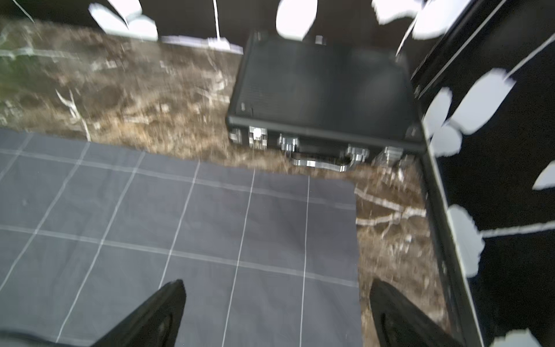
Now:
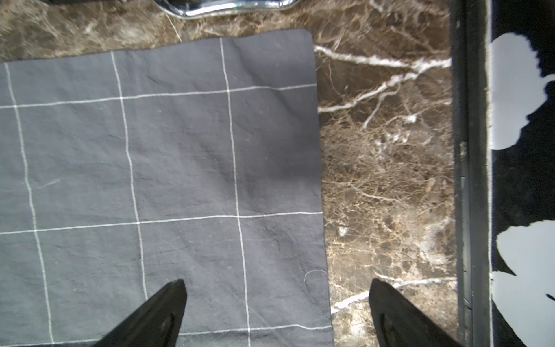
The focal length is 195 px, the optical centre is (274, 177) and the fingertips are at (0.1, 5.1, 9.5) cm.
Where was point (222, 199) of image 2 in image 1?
[294, 259]
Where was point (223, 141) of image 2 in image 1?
[301, 225]
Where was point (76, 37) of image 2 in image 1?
[237, 159]
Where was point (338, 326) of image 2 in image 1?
out of view
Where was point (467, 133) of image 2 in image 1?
[444, 256]
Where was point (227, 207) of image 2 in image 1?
[297, 266]
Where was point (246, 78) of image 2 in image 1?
[318, 195]
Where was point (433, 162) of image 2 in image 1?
[425, 269]
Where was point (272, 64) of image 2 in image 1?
[332, 192]
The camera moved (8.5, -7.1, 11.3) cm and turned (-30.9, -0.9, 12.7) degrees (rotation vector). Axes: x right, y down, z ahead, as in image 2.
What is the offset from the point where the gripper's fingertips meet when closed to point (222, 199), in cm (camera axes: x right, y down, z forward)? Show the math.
Match in image 1: (294, 259)
Lens distortion: small
With the camera's turn undone = (294, 259) rotated by (30.9, 0.9, -12.7) degrees = (301, 144)
Parallax in x = 301 − 222 = 79 px
Pixels from centre = 301 − 274 = 27 px
Depth = (focal length × move right − pixels from centre × move ahead) / parallax = (195 × 8.5 − 27 × 11.3) / 79 = (1657.5 − 305.1) / 79 = 1352.4 / 79 = 17.1 cm
Right of the camera = (x − centre x) × depth / focal length = (222 − 274) × 17.1 / 195 = -4.6 cm
Down from the camera = (y − centre y) × depth / focal length = (199 − 177) × 17.1 / 195 = 1.9 cm
Offset = (right, down, depth) − fingertips = (-4.6, 1.9, 17.1) − (0.1, 5.1, 9.5) = (-4.7, -3.2, 7.6) cm
Is that point where the fingertips would close? no
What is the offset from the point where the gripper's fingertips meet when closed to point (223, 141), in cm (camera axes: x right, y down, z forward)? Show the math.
Match in image 1: (301, 225)
Lens distortion: small
With the camera's turn undone = (301, 225) rotated by (30.9, 0.9, -12.7) degrees = (303, 110)
Parallax in x = 303 − 223 = 80 px
Pixels from centre = 303 − 274 = 29 px
Depth = (focal length × move right − pixels from centre × move ahead) / parallax = (195 × 8.5 − 29 × 11.3) / 80 = (1657.5 − 327.7) / 80 = 1329.8 / 80 = 16.6 cm
Right of the camera ≈ -4.4 cm
Down from the camera ≈ -2.9 cm
Offset = (right, down, depth) − fingertips = (-4.4, -2.9, 16.6) − (0.1, 5.1, 9.5) = (-4.5, -8.0, 7.1) cm
Is that point where the fingertips would close? no
